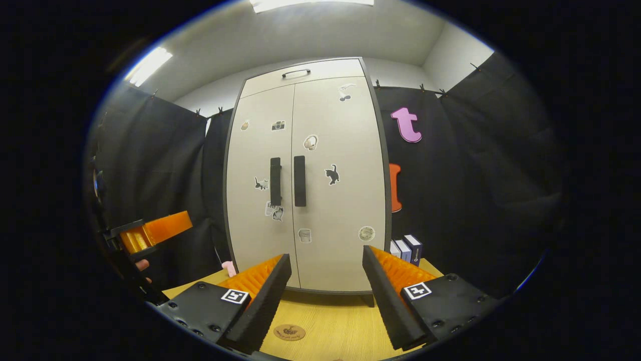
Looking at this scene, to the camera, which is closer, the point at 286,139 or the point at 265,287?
the point at 265,287

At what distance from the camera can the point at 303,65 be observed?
1.636 ft

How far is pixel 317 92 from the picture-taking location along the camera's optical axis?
0.47m

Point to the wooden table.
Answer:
[330, 321]

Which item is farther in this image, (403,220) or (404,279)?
(403,220)

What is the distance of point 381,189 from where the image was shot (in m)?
0.40

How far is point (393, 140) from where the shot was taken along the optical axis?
2.894ft

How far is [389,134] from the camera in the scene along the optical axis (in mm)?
890

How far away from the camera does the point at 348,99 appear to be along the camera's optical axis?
0.44 metres

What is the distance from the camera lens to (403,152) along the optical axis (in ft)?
2.84

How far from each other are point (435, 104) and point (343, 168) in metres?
1.08

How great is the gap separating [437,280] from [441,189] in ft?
3.26

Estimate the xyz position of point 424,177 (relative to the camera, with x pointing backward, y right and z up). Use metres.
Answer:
(-0.826, 0.624, 0.046)

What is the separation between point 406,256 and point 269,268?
0.54m

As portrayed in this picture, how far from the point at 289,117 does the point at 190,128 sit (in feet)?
3.60

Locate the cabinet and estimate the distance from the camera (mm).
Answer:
[330, 200], 425 mm

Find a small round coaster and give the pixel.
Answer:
[289, 332]

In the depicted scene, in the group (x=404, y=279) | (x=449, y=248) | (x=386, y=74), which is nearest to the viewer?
(x=404, y=279)

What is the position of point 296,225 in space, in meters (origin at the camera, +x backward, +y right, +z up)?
(-0.439, -0.072, -0.133)

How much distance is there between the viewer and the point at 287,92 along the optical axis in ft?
1.61
